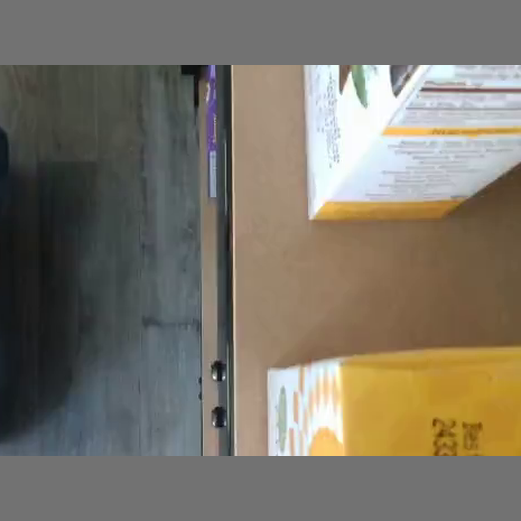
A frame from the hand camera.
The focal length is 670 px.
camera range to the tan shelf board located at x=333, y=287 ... 257 mm
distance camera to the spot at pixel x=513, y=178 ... 272 mm
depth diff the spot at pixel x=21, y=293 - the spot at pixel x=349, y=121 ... 769 mm
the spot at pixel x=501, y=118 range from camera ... 164 mm
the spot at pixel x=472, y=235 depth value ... 265 mm
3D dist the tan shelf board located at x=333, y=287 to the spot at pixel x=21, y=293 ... 793 mm
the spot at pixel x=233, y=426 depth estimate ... 251 mm
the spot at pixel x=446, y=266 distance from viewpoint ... 262 mm
